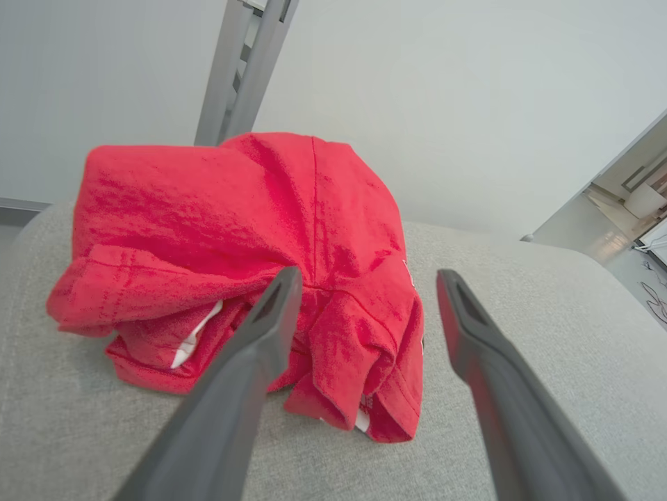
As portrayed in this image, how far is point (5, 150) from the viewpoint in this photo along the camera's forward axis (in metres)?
0.482

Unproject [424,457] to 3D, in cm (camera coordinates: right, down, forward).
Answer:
(5.9, 13.5, 21.7)

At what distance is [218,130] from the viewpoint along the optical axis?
1.802 feet

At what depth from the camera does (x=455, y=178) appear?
76.7 cm

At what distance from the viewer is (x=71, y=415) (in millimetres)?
175

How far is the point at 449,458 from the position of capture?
224 millimetres

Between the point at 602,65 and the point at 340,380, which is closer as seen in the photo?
the point at 340,380

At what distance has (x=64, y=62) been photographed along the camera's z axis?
426 millimetres

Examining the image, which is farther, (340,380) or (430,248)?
(430,248)

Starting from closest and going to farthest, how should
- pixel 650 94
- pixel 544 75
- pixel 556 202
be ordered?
pixel 544 75, pixel 650 94, pixel 556 202

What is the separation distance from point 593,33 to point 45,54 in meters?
0.852

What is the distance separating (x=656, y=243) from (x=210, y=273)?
12.199ft

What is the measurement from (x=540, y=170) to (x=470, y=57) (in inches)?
16.48

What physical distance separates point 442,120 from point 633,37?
40.6 centimetres

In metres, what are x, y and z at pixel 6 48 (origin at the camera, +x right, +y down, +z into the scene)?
(-0.383, -0.237, 0.398)

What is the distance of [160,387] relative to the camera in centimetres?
18.3

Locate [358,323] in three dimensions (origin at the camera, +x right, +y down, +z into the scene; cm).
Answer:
(1.2, 3.5, 16.3)

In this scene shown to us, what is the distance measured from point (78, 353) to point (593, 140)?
3.426 ft

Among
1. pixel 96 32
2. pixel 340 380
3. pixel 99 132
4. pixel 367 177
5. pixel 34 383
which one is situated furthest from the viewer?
pixel 99 132

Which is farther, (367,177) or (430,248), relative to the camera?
(430,248)

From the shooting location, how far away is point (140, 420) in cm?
17.9

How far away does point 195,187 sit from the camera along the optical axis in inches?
6.74

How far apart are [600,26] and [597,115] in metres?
0.236
